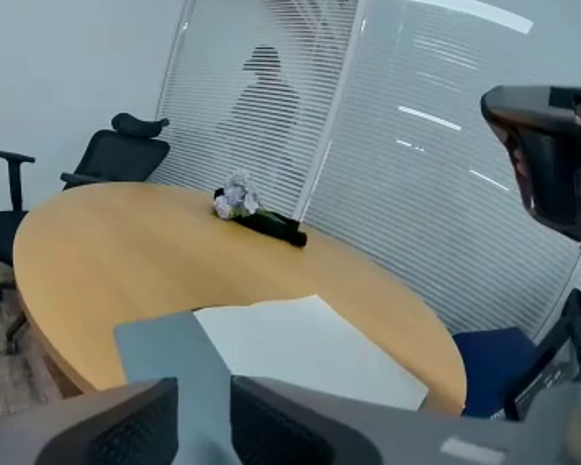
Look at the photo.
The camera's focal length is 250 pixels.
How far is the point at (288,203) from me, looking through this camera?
around 112.6 centimeters
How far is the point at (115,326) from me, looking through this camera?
around 16.5 centimeters
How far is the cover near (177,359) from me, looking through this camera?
around 16.5 centimeters
